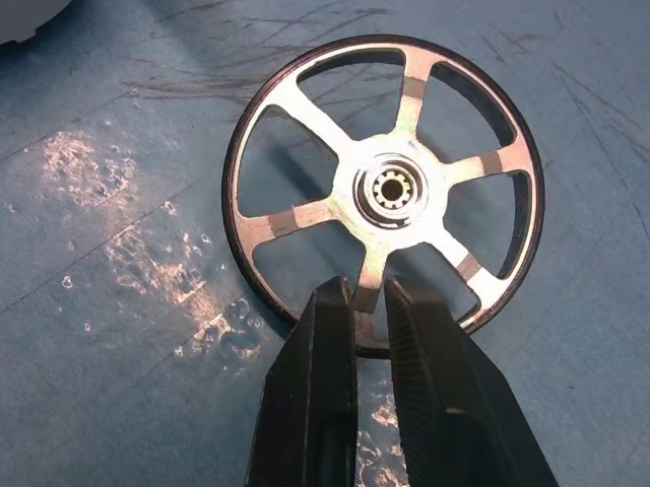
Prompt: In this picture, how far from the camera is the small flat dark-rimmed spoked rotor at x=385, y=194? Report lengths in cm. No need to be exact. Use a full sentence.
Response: The distance between the lens and the small flat dark-rimmed spoked rotor at x=385, y=194 is 10 centimeters.

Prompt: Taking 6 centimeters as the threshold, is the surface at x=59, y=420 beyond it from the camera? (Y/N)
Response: Y.

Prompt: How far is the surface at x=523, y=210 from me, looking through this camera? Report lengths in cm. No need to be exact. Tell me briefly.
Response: The depth of the surface at x=523, y=210 is 11 centimeters.

